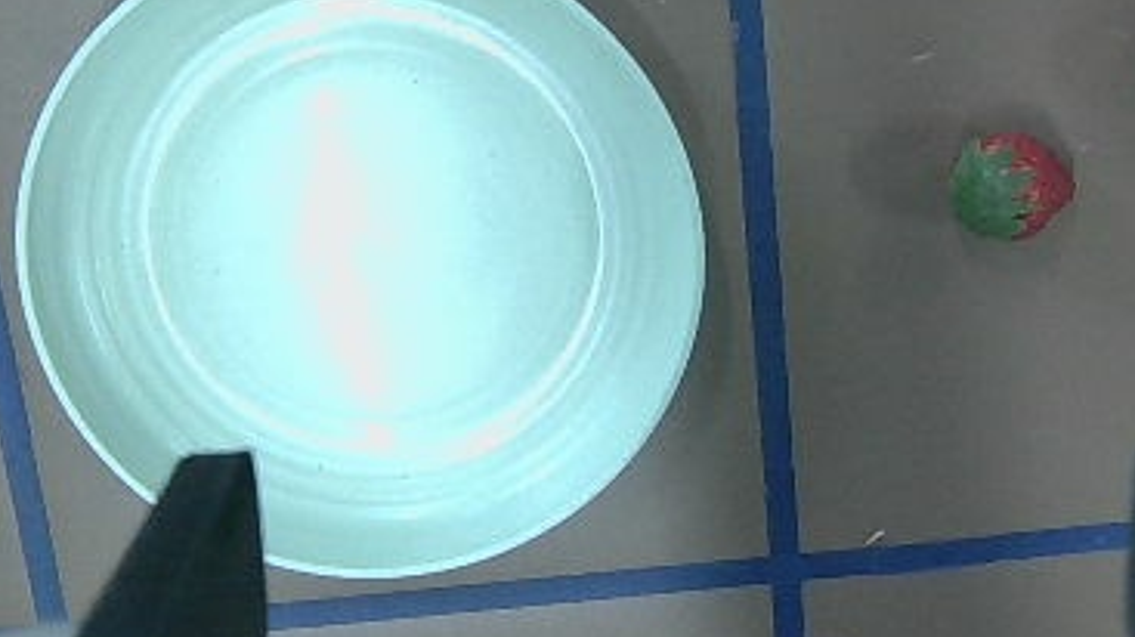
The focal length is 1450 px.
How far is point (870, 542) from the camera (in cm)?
46.7
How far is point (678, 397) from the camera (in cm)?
45.5
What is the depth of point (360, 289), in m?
0.438
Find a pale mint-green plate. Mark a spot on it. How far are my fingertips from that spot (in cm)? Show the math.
Where the fingertips would meet: pixel (695, 479), depth ≈ 15.9 cm
Pale mint-green plate: pixel (363, 224), depth ≈ 43.3 cm
Ahead = object depth − fingertip depth = 43.3 − 15.9 = 27.4 cm
Right of the fingertips ≈ -8.0 cm
Down from the fingertips ≈ -1.0 cm
Total distance = √(ahead² + right² + down²) = √(27.4² + (-8.0)² + (-1.0)²) = 28.6 cm
